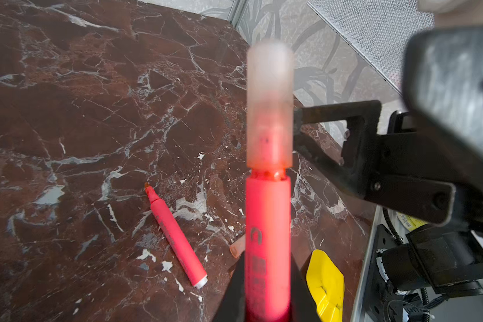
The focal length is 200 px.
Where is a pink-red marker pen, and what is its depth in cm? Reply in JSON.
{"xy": [186, 256], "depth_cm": 20.4}
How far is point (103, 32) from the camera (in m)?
0.33
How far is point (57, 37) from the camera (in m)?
0.28
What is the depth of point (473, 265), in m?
0.25
